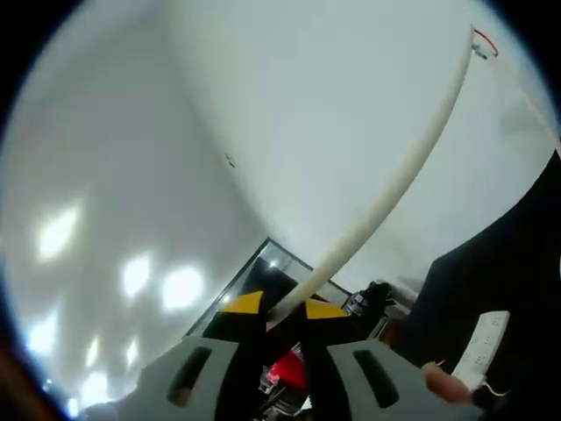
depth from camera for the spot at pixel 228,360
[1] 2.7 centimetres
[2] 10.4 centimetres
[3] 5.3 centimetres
3

